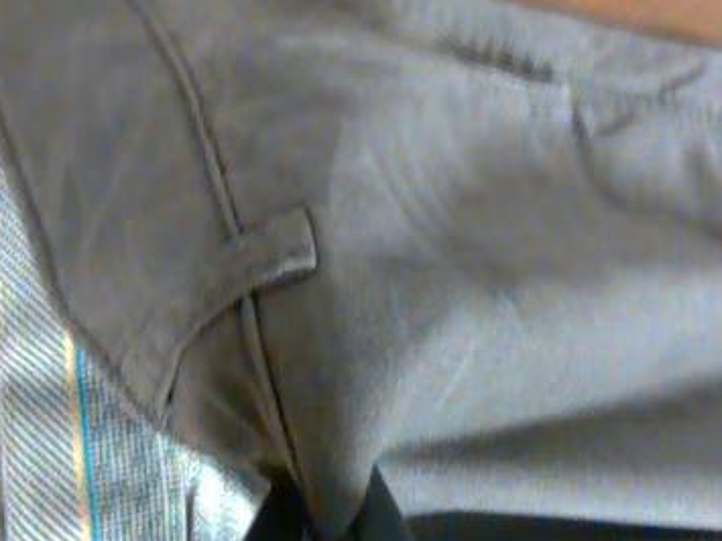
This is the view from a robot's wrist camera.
**How far into the scene is the spot at (43, 249), counting from the camera in cm?**
17.3 cm

**I need to know: is the spot at (564, 129) over 10 cm from the camera?**
yes

**Distance between the spot at (564, 129) and the spot at (51, 444) please
I need it in cm.**
19.7 cm

**Which lies at a shorter distance from the camera: the spot at (51, 444) or the spot at (635, 196)?**
the spot at (51, 444)

**How far into the scene is the spot at (354, 163), counting from the camera in cm?**
20.7 cm

**Check whether the distance from the camera to the spot at (432, 37) exceeds 14 cm.**
yes

**What is the depth value of the spot at (452, 157) in cm?**
22.3 cm

**If you stretched a string from the spot at (354, 163) straight to the spot at (635, 196), how long would it be in cm?**
11.4 cm

